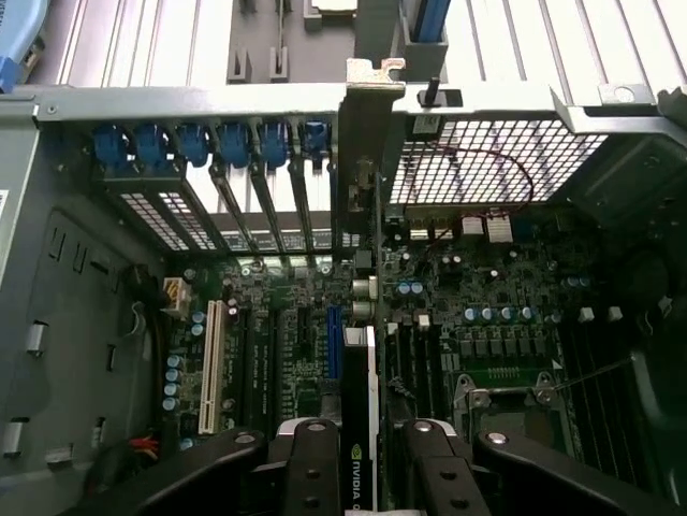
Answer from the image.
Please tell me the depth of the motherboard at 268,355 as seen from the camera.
291mm or so.
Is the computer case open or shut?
open
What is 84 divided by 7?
12
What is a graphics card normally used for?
rendering images and video
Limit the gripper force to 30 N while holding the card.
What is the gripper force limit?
The gripper force limit is 30 N.
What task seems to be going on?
A gripper is installing or removing a graphics card in a computer.
